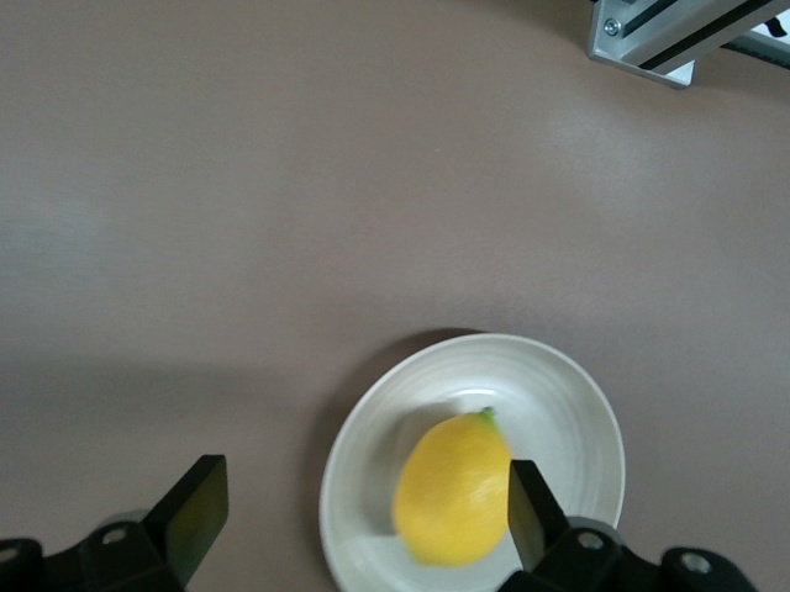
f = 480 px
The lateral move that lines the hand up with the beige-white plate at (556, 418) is 0.112 m right.
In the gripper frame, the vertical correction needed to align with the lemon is 0.042 m down.
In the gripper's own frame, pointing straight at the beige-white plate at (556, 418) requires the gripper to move down.
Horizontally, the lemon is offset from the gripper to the right.
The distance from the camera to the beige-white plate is 0.310 m.
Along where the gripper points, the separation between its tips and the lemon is 0.074 m.
